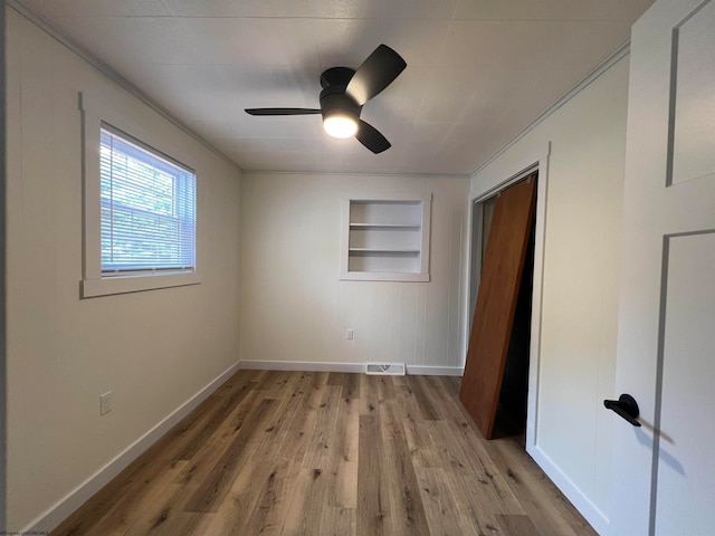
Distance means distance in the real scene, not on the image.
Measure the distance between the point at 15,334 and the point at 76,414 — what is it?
563 millimetres

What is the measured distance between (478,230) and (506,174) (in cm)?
98

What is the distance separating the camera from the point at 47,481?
1370 mm

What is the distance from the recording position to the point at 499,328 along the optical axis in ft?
7.80

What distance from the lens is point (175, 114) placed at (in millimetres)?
2131

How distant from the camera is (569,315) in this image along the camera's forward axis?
5.57 feet

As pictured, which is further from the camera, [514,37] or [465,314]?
[465,314]

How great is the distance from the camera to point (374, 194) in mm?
3420

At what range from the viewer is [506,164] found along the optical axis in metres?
2.50

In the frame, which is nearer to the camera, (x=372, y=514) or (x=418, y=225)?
(x=372, y=514)

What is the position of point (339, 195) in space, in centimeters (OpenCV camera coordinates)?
(-22, -86, 344)

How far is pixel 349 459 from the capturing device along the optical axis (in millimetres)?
1945

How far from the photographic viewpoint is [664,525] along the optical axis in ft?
2.45

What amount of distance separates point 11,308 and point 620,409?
2264 millimetres

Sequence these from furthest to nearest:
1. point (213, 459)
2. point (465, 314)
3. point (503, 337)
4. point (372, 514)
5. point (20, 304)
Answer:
point (465, 314), point (503, 337), point (213, 459), point (372, 514), point (20, 304)

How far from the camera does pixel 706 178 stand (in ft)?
2.20

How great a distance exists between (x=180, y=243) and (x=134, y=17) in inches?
60.1

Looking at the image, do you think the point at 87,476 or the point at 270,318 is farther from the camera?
the point at 270,318

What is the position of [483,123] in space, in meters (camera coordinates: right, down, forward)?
(0.92, -1.06, 2.11)

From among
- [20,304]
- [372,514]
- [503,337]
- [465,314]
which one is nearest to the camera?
[20,304]

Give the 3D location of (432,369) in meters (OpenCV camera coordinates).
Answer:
(0.91, 1.22, 3.48)

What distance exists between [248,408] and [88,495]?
3.71ft

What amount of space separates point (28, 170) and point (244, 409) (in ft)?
7.16
